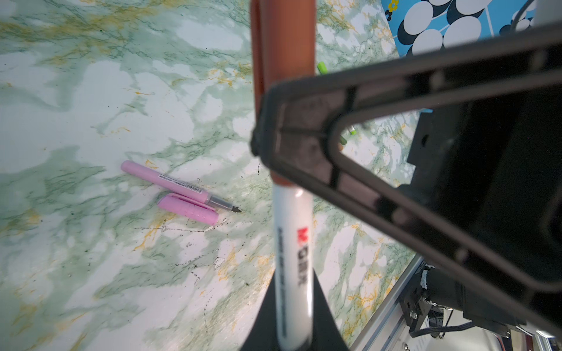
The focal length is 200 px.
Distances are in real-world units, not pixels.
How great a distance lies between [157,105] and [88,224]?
0.391 ft

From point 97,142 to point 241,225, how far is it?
0.158 m

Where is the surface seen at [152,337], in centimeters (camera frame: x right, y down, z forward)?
(-12.6, 14.6, 17.6)

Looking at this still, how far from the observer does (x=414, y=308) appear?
375mm

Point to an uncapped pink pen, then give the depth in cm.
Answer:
(170, 184), 19.7 cm

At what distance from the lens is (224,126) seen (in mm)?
249

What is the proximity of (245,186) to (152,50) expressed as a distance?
17.7 centimetres

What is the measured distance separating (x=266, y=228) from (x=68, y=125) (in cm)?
21.2

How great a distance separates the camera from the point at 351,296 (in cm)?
31.0

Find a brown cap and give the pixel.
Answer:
(283, 45)

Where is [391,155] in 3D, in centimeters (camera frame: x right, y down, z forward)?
(22.3, -1.5, 45.1)

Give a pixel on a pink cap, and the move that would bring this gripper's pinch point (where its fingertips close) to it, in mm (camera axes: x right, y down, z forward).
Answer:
(188, 209), offset (-106, -6, 106)

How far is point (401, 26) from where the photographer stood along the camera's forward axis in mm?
614

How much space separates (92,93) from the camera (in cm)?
18.4

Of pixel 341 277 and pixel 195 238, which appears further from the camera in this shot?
pixel 341 277

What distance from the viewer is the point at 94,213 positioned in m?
0.171

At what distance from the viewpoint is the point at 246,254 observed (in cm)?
23.3

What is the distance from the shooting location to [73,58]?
7.16 inches

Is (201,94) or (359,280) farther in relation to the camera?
(359,280)

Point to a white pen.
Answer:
(293, 258)
